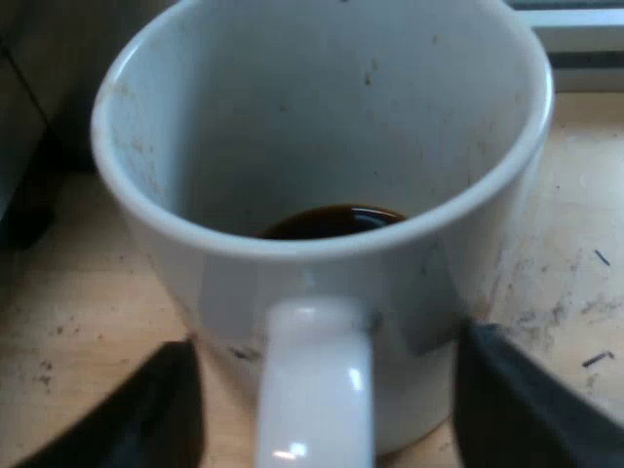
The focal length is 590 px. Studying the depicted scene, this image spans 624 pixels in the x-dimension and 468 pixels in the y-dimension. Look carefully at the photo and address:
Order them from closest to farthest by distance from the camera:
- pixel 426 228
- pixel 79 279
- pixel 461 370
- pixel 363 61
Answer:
1. pixel 426 228
2. pixel 461 370
3. pixel 363 61
4. pixel 79 279

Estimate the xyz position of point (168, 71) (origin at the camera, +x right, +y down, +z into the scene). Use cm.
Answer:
(-3.2, -3.7, 12.7)

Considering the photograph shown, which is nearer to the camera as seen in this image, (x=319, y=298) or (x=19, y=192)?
(x=319, y=298)

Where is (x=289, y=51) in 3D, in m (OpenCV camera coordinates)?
(-0.008, -0.047, 0.144)

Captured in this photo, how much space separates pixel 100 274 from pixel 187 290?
0.368 ft

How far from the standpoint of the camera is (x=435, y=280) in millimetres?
102

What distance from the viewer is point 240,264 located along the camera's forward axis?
9.3 centimetres

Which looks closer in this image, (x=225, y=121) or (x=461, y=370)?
(x=461, y=370)

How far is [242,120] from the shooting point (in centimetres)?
15.1

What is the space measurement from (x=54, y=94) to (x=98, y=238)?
55mm

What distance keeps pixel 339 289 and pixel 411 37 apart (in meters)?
0.070

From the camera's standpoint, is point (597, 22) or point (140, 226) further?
point (597, 22)

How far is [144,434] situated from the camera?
89mm

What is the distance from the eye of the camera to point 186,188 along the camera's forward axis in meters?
0.141

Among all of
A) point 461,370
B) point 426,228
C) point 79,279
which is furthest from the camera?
point 79,279

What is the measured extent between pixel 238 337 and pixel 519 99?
0.069 m

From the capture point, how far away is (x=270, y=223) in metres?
0.181

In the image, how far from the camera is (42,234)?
22.2cm

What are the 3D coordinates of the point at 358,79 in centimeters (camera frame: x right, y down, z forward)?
(0.9, -4.2, 15.0)

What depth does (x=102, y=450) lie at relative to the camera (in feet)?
0.256

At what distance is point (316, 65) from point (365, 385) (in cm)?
8.9

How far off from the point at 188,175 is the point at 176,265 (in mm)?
43

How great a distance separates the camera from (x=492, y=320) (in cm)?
18.4
